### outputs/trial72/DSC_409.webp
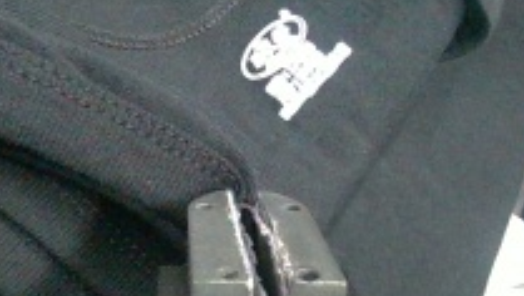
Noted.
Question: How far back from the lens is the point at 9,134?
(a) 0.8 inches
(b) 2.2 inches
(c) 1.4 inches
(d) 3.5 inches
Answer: d

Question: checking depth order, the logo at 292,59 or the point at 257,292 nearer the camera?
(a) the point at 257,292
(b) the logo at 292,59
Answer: a

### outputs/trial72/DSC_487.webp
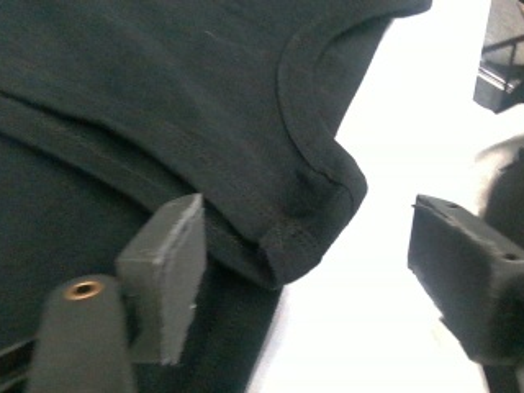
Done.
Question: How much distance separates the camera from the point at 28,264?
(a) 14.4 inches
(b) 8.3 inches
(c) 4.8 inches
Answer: c

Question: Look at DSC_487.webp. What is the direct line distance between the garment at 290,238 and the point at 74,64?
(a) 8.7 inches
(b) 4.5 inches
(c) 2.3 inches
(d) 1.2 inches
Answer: b

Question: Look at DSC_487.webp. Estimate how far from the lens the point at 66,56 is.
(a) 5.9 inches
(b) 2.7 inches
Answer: a

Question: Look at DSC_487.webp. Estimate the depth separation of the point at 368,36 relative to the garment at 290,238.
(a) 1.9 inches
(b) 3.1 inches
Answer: b

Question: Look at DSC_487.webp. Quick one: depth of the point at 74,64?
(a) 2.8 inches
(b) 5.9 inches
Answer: b

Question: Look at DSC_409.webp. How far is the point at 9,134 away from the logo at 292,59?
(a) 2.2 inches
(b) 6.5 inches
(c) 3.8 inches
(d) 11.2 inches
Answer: c

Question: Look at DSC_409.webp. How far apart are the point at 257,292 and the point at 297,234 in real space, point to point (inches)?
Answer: 0.6 inches

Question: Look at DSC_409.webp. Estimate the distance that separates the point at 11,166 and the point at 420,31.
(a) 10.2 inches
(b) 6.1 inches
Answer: b

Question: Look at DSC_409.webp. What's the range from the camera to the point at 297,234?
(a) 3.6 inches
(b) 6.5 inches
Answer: a

